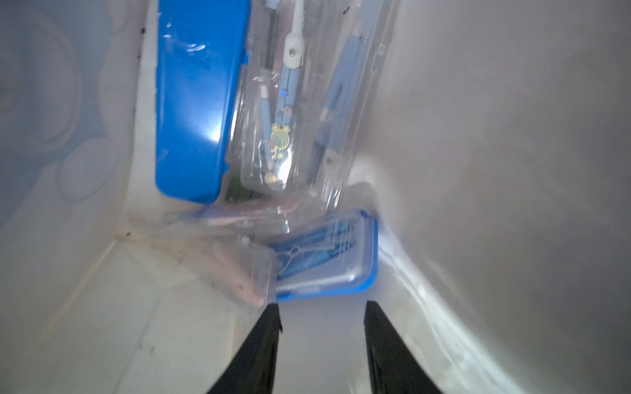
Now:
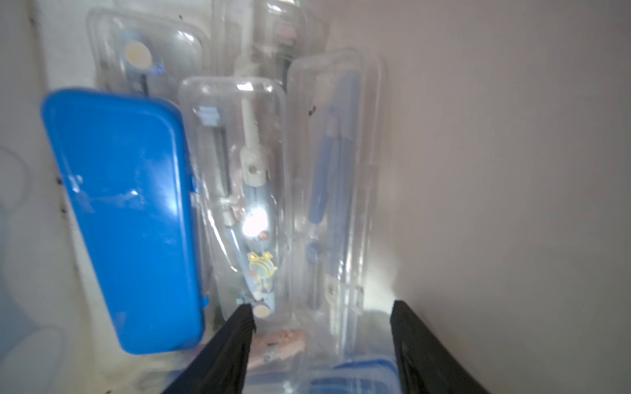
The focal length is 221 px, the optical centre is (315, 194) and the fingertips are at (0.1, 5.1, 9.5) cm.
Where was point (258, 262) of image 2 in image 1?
[278, 133]
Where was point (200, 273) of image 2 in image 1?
[231, 133]
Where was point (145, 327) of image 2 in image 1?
[179, 170]
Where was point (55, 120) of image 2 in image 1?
out of view
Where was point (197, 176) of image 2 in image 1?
[250, 50]
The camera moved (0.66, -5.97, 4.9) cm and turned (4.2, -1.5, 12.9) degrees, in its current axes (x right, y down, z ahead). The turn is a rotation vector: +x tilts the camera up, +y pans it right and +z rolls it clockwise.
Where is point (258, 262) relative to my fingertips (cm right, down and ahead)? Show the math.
Match in image 1: (278, 133)
Lens distortion: small, but non-square pixels can throw off triangulation
Depth by eye ≈ 13.0 cm
Right of the camera ≈ -3.4 cm
Down from the camera ≈ 3.7 cm
Offset = (right, down, depth) - fingertips = (-3.4, 3.7, 13.0) - (0.1, 5.1, 9.5) = (-3.5, -1.4, 3.5) cm
Would closing now pinch that exact spot? no
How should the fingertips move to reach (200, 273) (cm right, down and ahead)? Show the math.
Match in image 1: (231, 133)
Lens distortion: small, but non-square pixels can throw off triangulation
Depth by eye ≈ 12.7 cm
Right of the camera ≈ -6.6 cm
Down from the camera ≈ 4.2 cm
Offset = (right, down, depth) - fingertips = (-6.6, 4.2, 12.7) - (0.1, 5.1, 9.5) = (-6.7, -0.9, 3.2) cm
Would closing now pinch that exact spot? no
